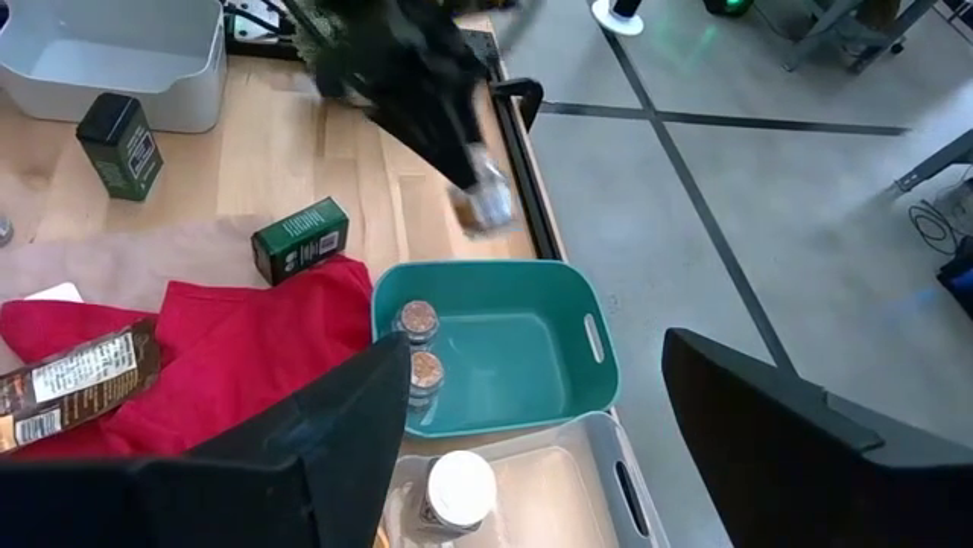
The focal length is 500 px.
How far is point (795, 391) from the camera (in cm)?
7.6
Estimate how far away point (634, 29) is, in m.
3.157
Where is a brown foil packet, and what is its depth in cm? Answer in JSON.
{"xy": [72, 387], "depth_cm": 36.2}
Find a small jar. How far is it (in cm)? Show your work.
Position in the image: (417, 320)
Edges: (402, 308), (434, 334)
Apparent size = √((434 - 402)² + (334 - 308)²) = 41 px
True size ≈ 3.6 cm
Distance = focal length · true size / apparent size = 500 · 3.6 / 41 = 43.9 cm
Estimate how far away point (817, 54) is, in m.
3.667
